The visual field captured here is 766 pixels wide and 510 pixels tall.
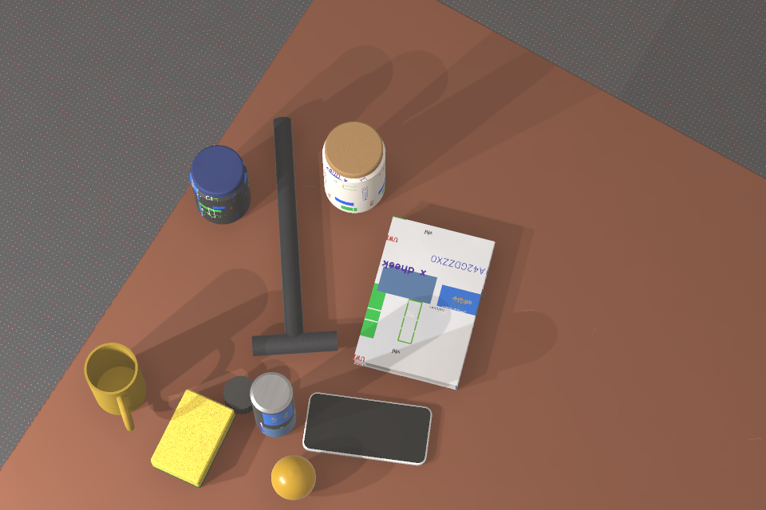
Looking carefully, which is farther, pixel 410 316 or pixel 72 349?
pixel 72 349

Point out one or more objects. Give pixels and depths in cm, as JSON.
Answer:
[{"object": "book", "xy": [424, 303], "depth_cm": 280.1}, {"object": "mug", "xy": [116, 380], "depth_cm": 278.6}]

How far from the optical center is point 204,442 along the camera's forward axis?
2.73 meters

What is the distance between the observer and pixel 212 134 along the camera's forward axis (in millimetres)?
3821

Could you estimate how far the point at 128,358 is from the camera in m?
2.74

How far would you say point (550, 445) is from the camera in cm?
276.5

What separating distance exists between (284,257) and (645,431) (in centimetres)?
52.0

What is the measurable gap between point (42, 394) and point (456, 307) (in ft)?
3.66

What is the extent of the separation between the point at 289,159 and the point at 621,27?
1203 millimetres

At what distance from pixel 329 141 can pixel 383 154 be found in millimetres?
72

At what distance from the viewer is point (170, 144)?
381.5cm

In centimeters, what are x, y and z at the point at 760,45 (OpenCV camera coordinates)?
(68.0, -37.8, 387.8)

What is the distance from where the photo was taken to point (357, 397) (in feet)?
9.13

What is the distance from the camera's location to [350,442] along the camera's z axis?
2.76 metres

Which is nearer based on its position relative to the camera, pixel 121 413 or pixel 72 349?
pixel 121 413

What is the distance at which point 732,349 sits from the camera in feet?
9.21

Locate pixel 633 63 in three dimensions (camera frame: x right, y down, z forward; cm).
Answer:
(45.1, -34.5, 386.7)
